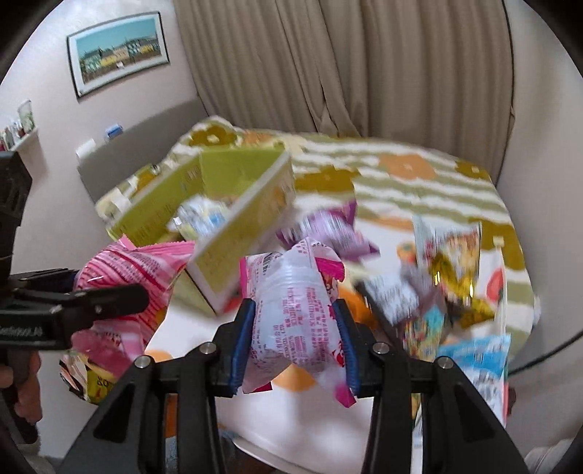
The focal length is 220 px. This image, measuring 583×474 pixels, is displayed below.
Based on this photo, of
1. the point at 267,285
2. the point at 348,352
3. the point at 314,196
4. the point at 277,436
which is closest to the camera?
the point at 348,352

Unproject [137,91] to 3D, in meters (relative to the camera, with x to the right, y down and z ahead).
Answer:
(-0.936, -0.950, 0.855)

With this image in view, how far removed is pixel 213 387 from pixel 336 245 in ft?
0.76

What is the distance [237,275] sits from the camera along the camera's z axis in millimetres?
309

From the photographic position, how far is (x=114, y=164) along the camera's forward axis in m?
0.86

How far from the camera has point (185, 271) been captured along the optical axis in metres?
0.22

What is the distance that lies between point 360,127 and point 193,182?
1.06m

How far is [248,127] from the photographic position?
1356mm

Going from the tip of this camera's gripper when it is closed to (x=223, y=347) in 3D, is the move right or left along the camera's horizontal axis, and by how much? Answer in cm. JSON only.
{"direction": "left", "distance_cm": 2.7}

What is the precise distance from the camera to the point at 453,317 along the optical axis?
0.21 metres

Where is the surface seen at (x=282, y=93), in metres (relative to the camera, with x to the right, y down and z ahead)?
(-0.059, -0.907, 1.081)

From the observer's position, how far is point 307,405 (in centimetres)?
19.7

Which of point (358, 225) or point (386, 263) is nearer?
point (386, 263)

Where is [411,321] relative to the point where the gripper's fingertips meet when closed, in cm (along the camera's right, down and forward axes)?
(9.7, 2.4, 3.0)

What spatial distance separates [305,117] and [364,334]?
136.6 centimetres

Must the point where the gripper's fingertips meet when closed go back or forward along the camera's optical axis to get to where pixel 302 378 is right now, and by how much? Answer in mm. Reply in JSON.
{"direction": "forward", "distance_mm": 90}

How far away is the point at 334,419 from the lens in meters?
0.18

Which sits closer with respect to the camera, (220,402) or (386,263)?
(220,402)

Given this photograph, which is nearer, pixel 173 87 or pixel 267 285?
pixel 267 285

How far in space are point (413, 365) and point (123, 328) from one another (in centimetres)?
15.1

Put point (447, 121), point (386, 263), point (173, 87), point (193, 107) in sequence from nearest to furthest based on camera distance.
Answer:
point (386, 263) < point (447, 121) < point (173, 87) < point (193, 107)

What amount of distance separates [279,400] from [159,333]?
205 millimetres

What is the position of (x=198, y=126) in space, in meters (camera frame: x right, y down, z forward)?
(-0.593, -0.769, 1.176)

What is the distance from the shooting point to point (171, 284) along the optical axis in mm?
140

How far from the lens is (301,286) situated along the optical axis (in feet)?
0.35

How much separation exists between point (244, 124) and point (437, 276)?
5.004 feet

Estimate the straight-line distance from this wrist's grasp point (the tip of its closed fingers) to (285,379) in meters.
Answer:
0.14
